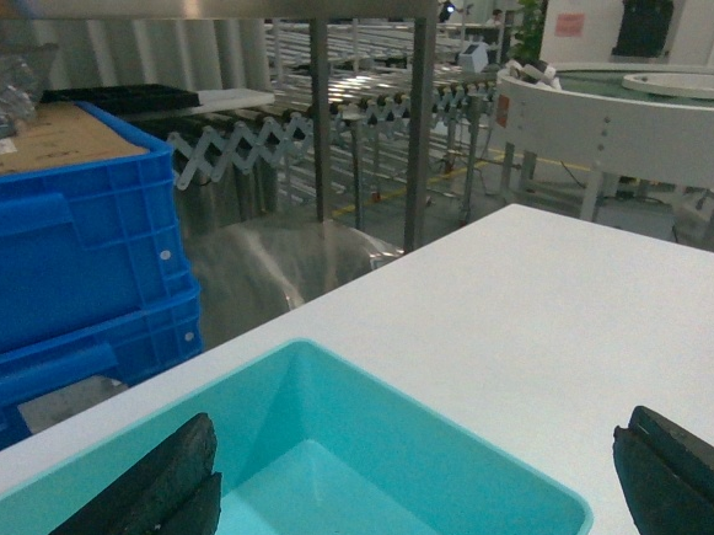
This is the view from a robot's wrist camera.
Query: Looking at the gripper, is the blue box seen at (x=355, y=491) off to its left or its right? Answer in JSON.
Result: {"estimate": "left"}
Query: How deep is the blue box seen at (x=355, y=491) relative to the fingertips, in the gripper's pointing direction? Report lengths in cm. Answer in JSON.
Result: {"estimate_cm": 18.1}
